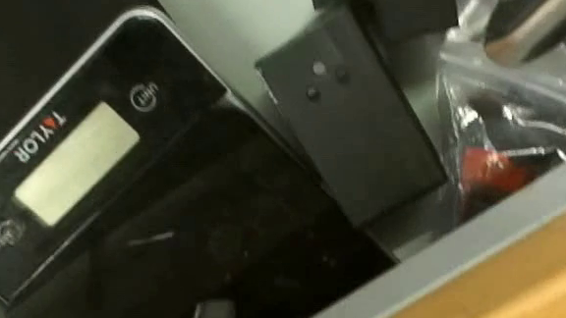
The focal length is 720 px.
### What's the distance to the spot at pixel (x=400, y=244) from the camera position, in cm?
34.2

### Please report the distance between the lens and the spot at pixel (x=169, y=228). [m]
0.321

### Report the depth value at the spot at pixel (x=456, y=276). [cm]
22.6

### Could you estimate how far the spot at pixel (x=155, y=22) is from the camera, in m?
0.304

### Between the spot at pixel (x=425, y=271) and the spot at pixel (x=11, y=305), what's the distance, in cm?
19.8

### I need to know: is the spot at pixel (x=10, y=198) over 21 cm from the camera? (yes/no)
yes

